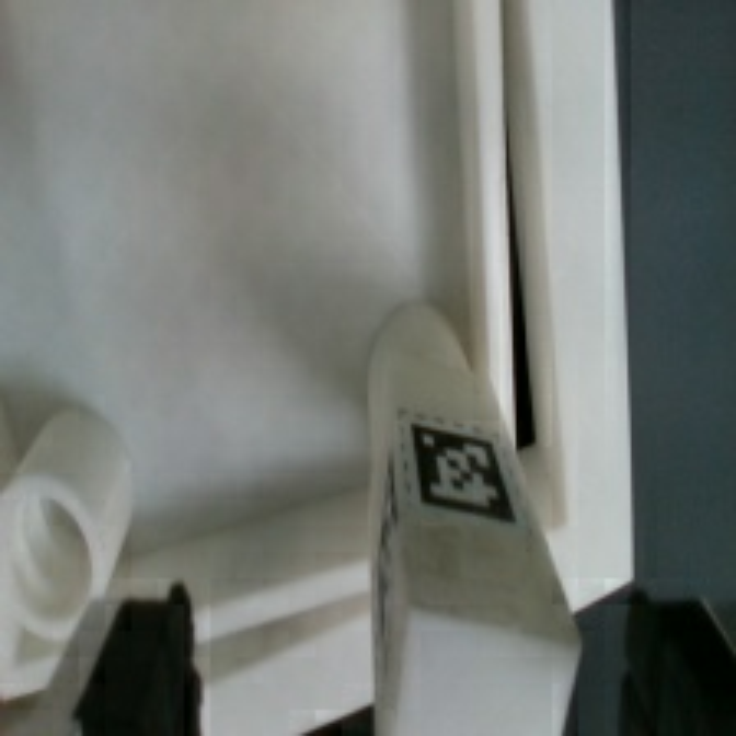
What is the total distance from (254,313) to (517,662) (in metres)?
0.107

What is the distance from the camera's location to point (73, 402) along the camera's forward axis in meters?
0.170

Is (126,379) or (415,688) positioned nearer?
(415,688)

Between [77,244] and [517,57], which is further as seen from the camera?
[77,244]

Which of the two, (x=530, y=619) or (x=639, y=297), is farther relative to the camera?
(x=639, y=297)

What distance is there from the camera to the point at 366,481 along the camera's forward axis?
0.182 meters

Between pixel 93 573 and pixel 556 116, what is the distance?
15.1 centimetres

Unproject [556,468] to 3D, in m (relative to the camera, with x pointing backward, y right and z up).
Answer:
(-0.159, 0.056, -0.018)

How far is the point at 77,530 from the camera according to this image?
6.40 inches

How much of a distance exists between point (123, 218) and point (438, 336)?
98mm

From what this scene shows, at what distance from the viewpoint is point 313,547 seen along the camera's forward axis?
16.9cm

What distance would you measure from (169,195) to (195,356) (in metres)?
0.030

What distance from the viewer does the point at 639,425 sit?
18.7cm

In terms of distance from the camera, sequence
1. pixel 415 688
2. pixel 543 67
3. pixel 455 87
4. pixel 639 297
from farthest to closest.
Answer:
pixel 639 297 > pixel 455 87 > pixel 543 67 > pixel 415 688

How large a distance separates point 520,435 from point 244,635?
100mm

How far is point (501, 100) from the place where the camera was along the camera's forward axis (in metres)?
0.141

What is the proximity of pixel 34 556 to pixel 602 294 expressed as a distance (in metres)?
0.172

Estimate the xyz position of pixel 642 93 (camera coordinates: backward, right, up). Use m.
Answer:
(-0.162, 0.083, 0.047)

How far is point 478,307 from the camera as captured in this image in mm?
160

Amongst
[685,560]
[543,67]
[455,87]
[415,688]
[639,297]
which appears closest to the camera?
[415,688]

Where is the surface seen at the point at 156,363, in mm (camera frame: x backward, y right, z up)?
(-169, -70, 0)

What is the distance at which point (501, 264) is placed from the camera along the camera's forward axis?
5.87 inches

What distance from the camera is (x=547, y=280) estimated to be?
14.6 centimetres
